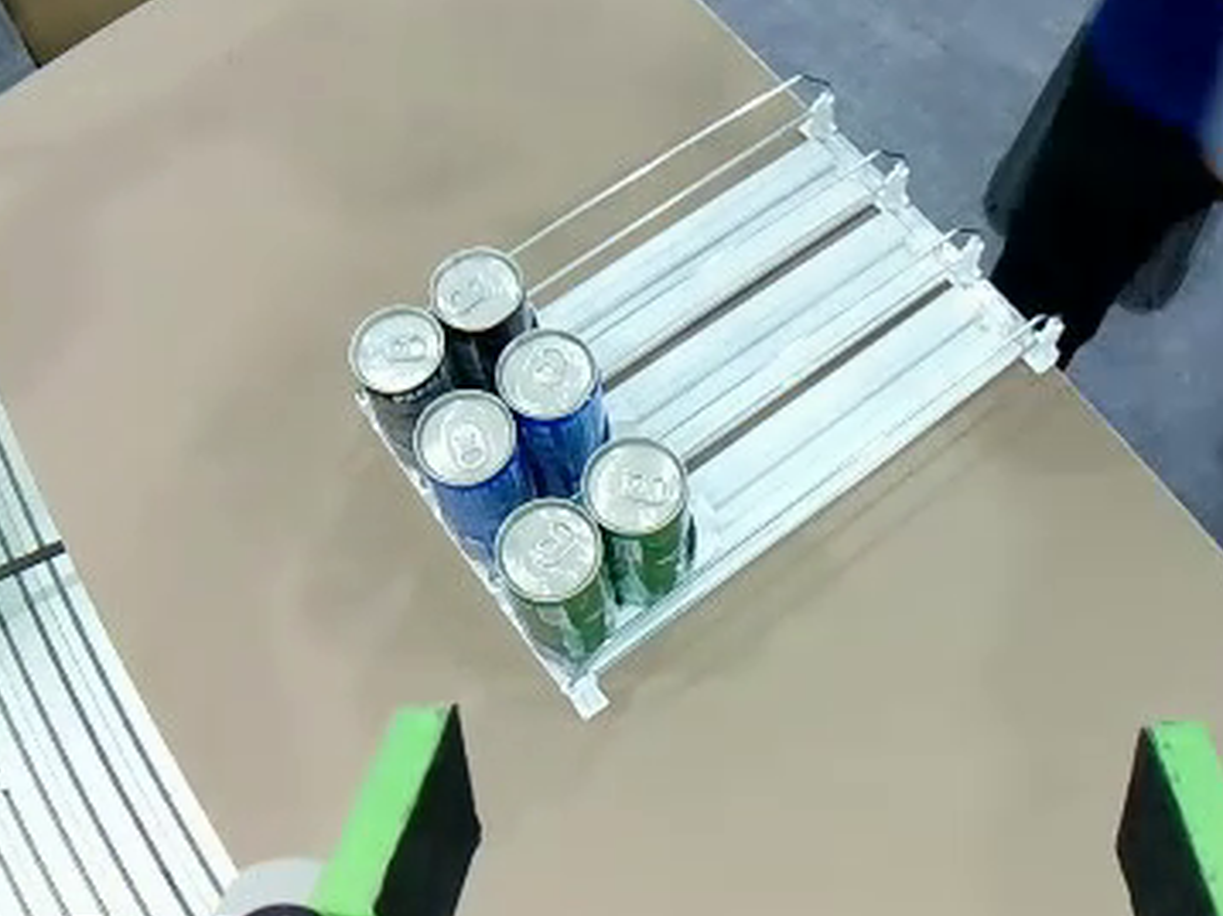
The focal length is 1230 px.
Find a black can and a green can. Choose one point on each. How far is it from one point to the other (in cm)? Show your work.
Black can: pixel (479, 302), depth ~ 64.8 cm
Green can: pixel (637, 483), depth ~ 59.5 cm
Gap across the image ~ 13.1 cm
Depth gap = 64.8 - 59.5 = 5.3 cm
Total distance = sqrt(gap across the image**2 + depth gap**2) = sqrt(13.1**2 + 5.3**2) = 14.1 cm
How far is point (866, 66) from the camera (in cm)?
201.0
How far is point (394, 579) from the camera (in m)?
0.710
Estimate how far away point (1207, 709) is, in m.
0.703
